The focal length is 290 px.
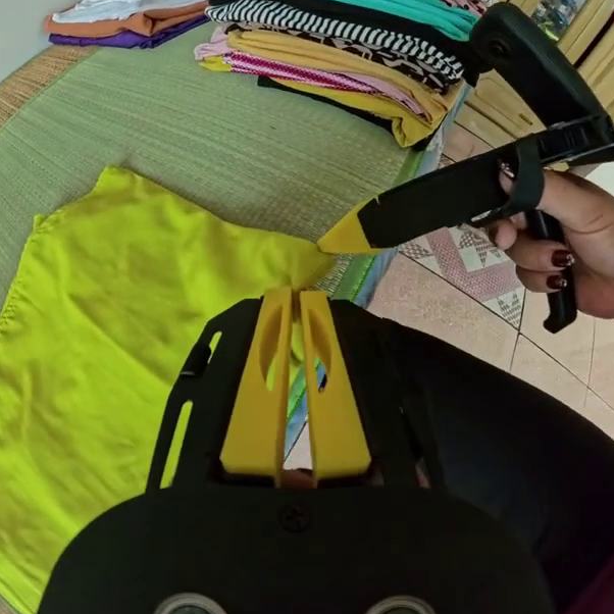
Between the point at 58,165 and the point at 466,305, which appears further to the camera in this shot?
the point at 466,305

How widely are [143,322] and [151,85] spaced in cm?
57.8

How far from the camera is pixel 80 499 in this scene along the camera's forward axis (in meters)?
0.26

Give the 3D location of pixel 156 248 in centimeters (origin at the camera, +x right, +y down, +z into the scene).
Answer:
(-20.9, -8.1, 35.9)

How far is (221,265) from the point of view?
36.3 cm

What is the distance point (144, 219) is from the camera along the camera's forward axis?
36.7 centimetres

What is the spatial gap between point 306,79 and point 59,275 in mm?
556

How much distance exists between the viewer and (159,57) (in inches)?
20.25

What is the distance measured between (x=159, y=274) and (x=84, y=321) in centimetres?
12.9

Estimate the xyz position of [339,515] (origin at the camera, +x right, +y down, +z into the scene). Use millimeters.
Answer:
(7, 42, 48)

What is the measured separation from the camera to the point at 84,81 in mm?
469

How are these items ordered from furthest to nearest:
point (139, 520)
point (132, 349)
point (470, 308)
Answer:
point (470, 308) → point (132, 349) → point (139, 520)

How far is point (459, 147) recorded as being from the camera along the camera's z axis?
147.1cm

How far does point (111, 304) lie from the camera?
33.1cm

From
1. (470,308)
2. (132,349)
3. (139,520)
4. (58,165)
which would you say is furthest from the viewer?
(470,308)

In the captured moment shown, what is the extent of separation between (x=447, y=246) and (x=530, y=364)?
2.873 ft

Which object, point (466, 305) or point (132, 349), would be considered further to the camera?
point (466, 305)

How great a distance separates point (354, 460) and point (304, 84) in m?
0.61

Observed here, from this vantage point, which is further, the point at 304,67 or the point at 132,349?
the point at 304,67

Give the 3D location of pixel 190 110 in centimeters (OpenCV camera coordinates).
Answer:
(-23.5, -39.8, 46.8)

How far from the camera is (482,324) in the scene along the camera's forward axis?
1376 mm

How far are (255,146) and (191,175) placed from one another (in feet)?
0.41

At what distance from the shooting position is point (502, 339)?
4.521ft
